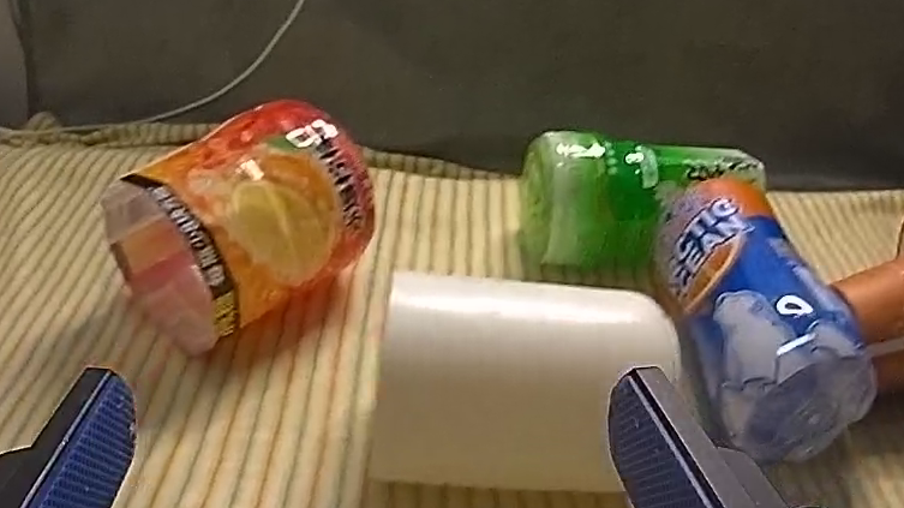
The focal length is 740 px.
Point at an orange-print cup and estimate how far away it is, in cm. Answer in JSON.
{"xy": [244, 241], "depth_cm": 27.7}
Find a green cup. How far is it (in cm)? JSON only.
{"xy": [616, 193], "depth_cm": 33.1}
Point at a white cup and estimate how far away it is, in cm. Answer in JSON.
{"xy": [514, 382], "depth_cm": 21.5}
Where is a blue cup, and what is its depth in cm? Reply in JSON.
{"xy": [760, 314], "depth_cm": 24.3}
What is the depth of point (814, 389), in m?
0.22
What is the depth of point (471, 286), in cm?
23.7
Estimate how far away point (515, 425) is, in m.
0.21
